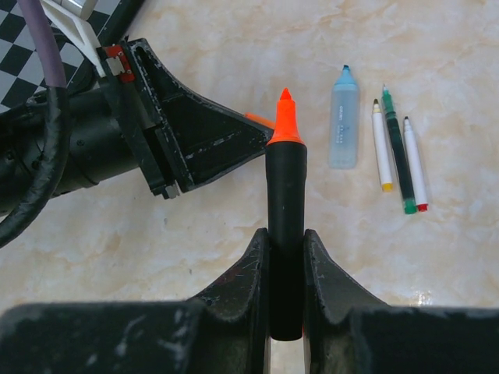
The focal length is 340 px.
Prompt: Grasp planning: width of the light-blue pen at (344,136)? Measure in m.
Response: Roughly 0.024 m

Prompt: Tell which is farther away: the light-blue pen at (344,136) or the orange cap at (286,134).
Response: The light-blue pen

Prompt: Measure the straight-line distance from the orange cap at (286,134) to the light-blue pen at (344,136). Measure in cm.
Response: Roughly 17.4 cm

